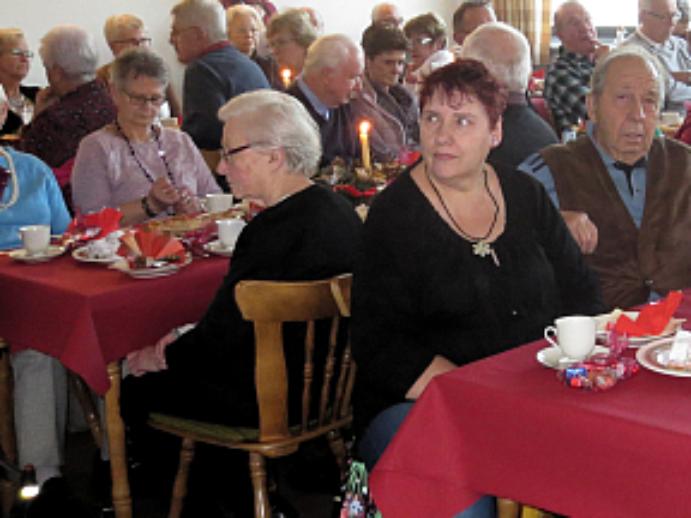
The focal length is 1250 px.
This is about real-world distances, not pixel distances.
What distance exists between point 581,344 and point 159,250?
4.74 ft

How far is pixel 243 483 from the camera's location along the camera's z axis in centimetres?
318

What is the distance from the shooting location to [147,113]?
13.7ft

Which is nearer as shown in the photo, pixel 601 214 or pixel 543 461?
pixel 543 461

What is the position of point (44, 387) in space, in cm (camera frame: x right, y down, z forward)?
(-78, 34, 347)

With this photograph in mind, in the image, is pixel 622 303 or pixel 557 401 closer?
pixel 557 401

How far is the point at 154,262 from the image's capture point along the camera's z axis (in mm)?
3166

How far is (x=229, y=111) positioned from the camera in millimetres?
3091

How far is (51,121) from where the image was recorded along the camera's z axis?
491 cm

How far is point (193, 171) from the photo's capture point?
4.34m

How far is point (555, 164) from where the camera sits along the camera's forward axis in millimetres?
3111

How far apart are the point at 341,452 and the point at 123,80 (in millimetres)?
1652

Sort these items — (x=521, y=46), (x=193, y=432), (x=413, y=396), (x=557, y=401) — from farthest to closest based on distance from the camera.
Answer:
1. (x=521, y=46)
2. (x=193, y=432)
3. (x=413, y=396)
4. (x=557, y=401)

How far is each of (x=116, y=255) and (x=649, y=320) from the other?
5.25ft

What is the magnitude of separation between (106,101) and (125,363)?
7.06 ft

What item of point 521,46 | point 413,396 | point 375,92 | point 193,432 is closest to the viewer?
point 413,396

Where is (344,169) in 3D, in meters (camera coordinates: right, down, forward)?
(0.00, -0.31, 4.37)

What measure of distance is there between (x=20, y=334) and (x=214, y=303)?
59 centimetres

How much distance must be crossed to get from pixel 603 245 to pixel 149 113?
173cm

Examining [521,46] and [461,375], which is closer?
[461,375]

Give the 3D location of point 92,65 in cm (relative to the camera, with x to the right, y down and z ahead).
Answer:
(-94, -73, 499)

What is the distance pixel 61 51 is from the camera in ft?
16.0

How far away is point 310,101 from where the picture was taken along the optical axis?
4836 mm
